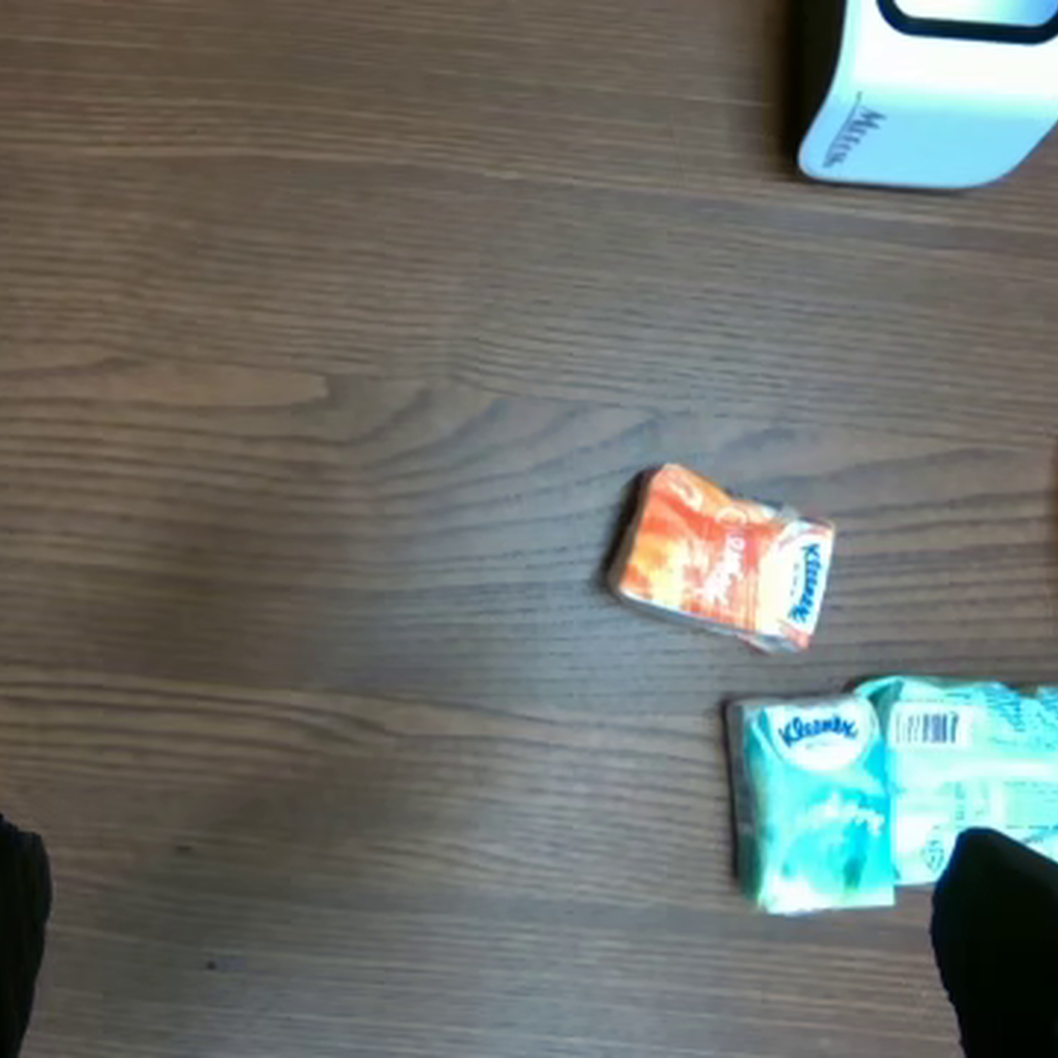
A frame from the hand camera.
How distant is the small orange box @ [724, 559] from the teal packet @ [803, 745]?
around 2.9 inches

What size is the small orange box along its longest edge?
around 2.9 inches

Where along the depth axis is the teal packet @ [803, 745], counting from the camera?
around 13.6 inches

will need to grip the small orange box, how wide is it
around 2.0 inches

Jaw opening for the teal packet @ [803, 745]?
around 2.2 inches

